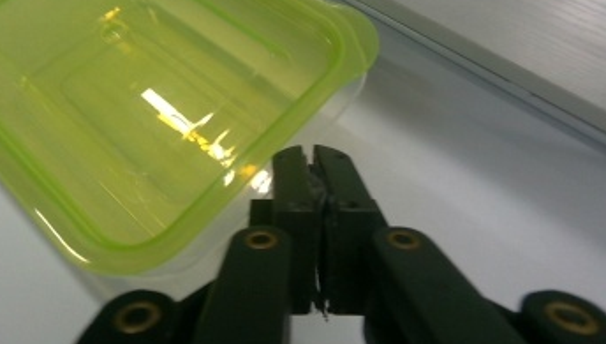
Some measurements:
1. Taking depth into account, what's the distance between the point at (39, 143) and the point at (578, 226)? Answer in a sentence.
My estimate is 22.5 centimetres.
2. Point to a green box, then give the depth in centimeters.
(133, 112), 17.1 centimetres
